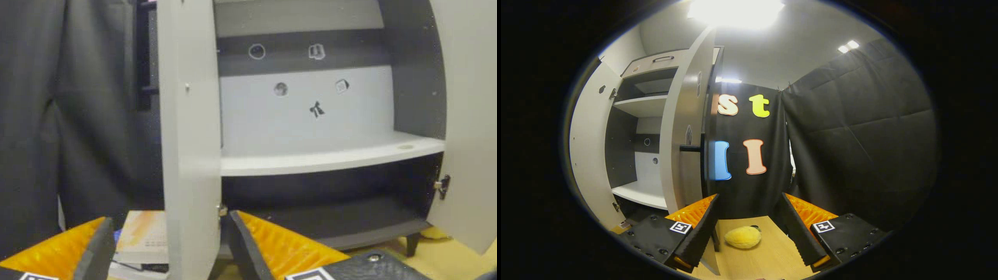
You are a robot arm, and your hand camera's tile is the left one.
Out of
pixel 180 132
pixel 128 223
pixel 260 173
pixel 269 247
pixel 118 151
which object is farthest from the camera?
pixel 118 151

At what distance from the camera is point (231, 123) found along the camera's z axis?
0.747m

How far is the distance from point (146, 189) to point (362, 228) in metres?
0.731

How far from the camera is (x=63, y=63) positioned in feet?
2.791

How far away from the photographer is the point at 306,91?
0.735 metres

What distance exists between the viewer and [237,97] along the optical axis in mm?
735

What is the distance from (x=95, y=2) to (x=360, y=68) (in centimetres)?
103.1

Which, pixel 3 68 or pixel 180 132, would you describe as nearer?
pixel 180 132

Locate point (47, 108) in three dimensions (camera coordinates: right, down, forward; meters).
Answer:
(-0.737, -0.102, 0.815)

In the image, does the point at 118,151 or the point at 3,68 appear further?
the point at 118,151

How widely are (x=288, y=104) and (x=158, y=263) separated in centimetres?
56.0

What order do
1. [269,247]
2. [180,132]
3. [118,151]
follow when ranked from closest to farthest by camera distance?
[269,247] < [180,132] < [118,151]

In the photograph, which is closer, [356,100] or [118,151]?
[356,100]

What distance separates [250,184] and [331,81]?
377 mm

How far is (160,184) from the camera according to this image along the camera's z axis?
94.5 centimetres

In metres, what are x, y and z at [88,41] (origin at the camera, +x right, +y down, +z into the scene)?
(-0.605, -0.416, 0.855)

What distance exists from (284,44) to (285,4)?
136 mm

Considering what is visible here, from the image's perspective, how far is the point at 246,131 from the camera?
29.58 inches

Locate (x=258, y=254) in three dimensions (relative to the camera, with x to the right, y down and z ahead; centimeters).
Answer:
(0.9, 6.0, 11.9)

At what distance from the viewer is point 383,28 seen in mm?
706

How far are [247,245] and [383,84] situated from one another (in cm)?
76.4

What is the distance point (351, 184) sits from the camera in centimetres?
73.4

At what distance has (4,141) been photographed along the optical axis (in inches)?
24.62
